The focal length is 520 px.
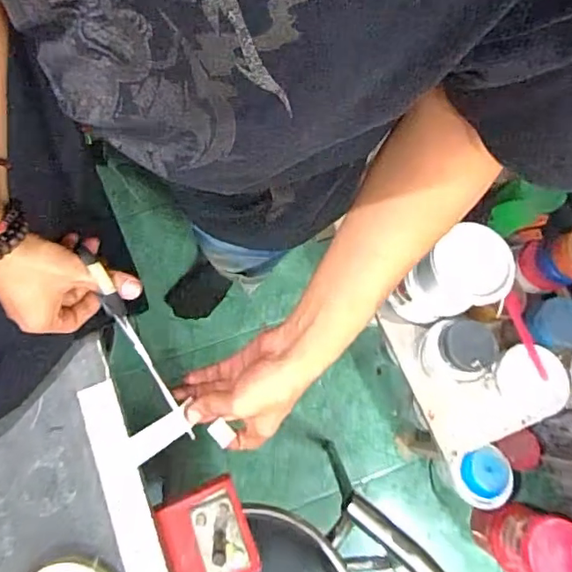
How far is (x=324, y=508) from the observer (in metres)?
1.35

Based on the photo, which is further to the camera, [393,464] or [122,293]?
[393,464]

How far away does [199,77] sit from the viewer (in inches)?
9.67

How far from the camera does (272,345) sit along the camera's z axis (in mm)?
496

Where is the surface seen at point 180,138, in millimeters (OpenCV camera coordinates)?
(-75, -105, 347)

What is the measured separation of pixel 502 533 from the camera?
127.8 cm

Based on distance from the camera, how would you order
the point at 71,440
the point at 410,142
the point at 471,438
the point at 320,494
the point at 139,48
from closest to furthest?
the point at 139,48, the point at 410,142, the point at 71,440, the point at 471,438, the point at 320,494

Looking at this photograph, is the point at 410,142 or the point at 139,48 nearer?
the point at 139,48

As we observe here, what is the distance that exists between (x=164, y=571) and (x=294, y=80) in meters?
0.44

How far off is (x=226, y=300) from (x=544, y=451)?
79.5cm

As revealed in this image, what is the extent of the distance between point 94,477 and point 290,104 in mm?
401

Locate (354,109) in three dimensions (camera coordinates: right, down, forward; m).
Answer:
(0.035, -0.092, 0.262)

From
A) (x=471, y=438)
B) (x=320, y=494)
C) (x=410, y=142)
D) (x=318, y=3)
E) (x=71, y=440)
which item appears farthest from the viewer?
(x=320, y=494)

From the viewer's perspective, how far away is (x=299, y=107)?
10.30 inches

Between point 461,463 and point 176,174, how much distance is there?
1094 mm

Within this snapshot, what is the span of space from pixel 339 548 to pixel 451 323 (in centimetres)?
43.3

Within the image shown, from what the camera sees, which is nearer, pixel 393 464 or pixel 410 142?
pixel 410 142

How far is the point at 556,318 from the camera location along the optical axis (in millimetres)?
1184

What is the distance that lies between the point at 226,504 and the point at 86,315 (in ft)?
0.71

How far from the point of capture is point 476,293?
89.9 cm

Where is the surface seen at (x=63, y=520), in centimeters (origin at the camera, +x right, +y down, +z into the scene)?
(-20.1, 20.2, 49.2)

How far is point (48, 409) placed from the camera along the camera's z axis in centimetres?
50.2

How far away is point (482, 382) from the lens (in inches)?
44.13
